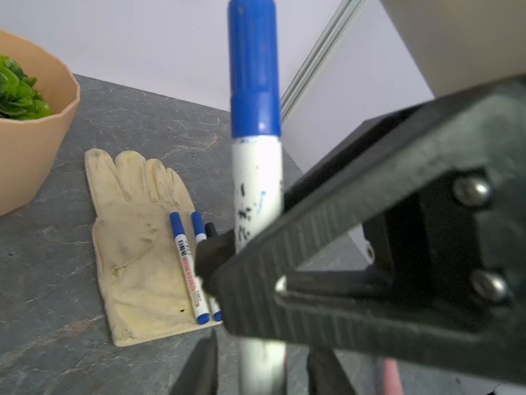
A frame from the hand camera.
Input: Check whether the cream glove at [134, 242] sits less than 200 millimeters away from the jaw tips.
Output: No.
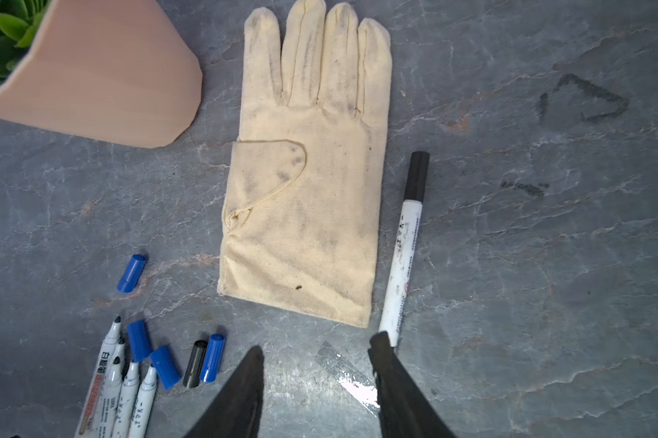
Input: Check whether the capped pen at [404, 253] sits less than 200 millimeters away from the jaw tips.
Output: Yes.
